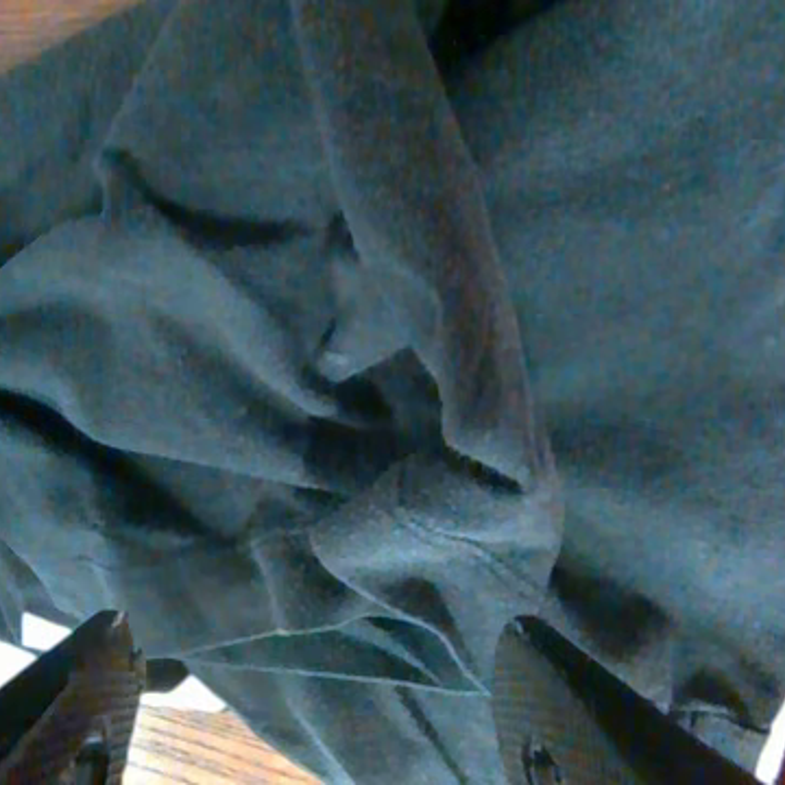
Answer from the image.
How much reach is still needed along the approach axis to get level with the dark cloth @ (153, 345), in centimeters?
8.6 cm.
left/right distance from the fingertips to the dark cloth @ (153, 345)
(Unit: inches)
Left by 1.5 in.
